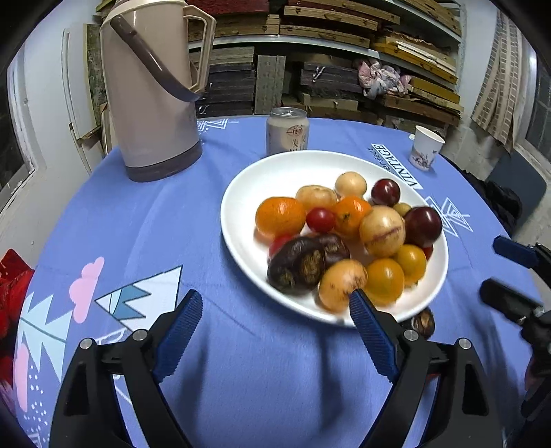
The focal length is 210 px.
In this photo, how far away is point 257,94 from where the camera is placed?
3.507 feet

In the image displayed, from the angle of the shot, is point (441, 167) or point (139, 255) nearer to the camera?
point (139, 255)

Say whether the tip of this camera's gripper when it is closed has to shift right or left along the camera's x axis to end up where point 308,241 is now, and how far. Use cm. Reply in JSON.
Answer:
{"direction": "right", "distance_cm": 2.4}

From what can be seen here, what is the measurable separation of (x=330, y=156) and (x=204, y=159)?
217 millimetres

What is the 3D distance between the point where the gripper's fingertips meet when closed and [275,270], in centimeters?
1.9

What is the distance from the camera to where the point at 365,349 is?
147 millimetres

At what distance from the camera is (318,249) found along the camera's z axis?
0.15 meters

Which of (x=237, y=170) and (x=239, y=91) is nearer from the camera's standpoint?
(x=237, y=170)

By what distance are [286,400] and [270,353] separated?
4.1 centimetres

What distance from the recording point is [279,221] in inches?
7.14

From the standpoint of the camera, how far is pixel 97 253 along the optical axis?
0.20 m

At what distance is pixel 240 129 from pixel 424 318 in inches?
18.38

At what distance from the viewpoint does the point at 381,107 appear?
1034mm

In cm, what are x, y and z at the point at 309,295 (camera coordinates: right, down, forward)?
(2.7, 5.0, 16.8)

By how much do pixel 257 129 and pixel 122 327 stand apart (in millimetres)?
438

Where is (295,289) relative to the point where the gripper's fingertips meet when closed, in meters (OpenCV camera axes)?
(0.014, 0.006, 0.020)

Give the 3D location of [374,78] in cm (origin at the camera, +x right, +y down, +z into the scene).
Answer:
(58.1, -92.4, 89.6)

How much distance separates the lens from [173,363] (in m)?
0.07

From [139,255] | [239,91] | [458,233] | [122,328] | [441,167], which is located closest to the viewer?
[122,328]

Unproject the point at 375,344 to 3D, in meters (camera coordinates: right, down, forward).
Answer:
(0.044, 0.048, 0.076)

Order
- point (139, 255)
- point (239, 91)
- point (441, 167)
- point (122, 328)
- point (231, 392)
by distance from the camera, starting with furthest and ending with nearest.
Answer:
point (239, 91)
point (441, 167)
point (139, 255)
point (122, 328)
point (231, 392)

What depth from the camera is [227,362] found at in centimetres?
14.0

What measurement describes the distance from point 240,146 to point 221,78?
0.97m

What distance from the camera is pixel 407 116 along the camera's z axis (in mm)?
1037

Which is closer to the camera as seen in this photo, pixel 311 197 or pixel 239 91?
pixel 311 197

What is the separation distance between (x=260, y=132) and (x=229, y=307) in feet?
1.22

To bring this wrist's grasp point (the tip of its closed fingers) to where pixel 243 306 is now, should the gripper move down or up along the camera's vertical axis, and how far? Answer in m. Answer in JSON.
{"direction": "down", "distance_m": 0.027}
